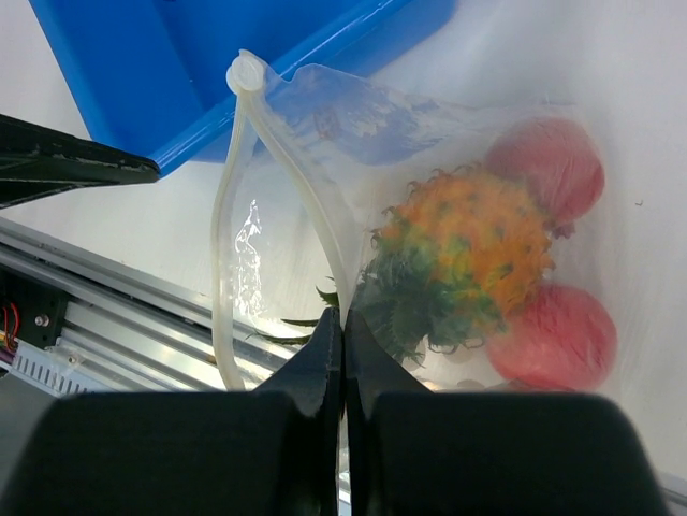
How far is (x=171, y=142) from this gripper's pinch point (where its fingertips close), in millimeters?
198

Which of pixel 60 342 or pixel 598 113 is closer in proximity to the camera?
pixel 598 113

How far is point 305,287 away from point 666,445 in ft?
1.007

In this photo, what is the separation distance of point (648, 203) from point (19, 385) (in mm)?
653

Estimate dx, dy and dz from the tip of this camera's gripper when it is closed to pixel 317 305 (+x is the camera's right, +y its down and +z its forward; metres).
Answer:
(-0.026, 0.019, 0.229)

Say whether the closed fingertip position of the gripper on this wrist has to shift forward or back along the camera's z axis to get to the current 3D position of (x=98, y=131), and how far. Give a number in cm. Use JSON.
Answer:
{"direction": "forward", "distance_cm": 13.8}

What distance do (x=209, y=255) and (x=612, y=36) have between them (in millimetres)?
384

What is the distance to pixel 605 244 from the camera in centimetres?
31.8

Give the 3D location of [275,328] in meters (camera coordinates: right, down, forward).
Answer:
(-0.067, 0.060, 0.387)

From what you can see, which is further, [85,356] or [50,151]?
[85,356]

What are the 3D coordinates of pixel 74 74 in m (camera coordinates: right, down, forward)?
(-0.192, -0.132, 0.293)

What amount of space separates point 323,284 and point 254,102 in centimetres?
21.7

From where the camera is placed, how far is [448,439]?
0.105 ft

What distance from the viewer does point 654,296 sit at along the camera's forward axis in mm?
311

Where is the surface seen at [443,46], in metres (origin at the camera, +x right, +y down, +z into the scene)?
(0.080, -0.179, 0.347)

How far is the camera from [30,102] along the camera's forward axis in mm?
468

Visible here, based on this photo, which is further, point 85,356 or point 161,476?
point 85,356

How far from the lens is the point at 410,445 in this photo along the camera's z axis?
0.032 m

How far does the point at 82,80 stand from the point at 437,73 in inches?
10.60

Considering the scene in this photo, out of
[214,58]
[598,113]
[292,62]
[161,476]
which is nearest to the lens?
[161,476]

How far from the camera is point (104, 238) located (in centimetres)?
44.3

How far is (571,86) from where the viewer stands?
32.2 centimetres

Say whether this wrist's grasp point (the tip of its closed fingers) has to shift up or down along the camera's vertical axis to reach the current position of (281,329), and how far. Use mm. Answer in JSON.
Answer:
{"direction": "down", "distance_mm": 42}

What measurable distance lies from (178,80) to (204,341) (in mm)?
252

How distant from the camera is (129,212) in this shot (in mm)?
434

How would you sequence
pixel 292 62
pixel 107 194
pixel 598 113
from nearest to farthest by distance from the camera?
pixel 292 62
pixel 598 113
pixel 107 194

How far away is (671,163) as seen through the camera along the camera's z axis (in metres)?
0.306
